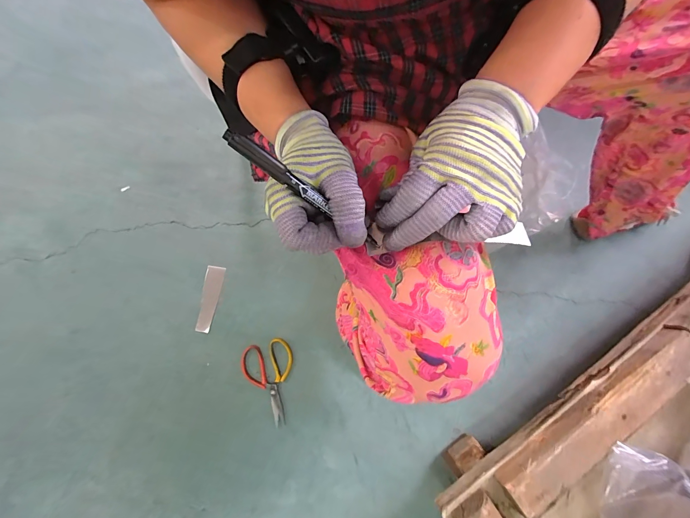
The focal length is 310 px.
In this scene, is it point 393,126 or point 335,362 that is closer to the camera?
point 393,126

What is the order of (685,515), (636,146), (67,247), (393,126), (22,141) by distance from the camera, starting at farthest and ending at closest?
(22,141) → (67,247) → (636,146) → (685,515) → (393,126)

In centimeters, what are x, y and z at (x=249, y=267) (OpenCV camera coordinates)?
(-21.8, 2.0, 69.5)

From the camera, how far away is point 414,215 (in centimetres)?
21.6

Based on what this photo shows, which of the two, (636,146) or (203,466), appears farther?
(203,466)

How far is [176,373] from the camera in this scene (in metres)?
0.637

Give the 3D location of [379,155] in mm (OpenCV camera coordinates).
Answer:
(30, -91, 267)

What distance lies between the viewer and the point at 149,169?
0.751 m

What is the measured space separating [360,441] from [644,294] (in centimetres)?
71.5

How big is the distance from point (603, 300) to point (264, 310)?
2.514 feet

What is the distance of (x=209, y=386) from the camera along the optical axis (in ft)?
2.088

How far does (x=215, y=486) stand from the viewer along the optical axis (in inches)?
23.70

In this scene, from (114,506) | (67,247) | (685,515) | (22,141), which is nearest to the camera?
(685,515)

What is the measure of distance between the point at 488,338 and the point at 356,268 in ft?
0.381

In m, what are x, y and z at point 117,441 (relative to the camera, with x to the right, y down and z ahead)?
(-0.451, 0.362, 0.607)

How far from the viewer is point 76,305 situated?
2.194ft

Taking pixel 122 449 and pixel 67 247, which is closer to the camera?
pixel 122 449

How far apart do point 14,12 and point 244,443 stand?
4.190 feet

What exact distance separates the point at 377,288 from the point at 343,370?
0.465 meters

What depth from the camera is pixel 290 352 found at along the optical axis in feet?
2.156

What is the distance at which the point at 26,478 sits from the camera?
60.4 cm

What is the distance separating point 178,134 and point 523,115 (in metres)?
0.795

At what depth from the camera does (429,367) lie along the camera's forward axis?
0.733 feet
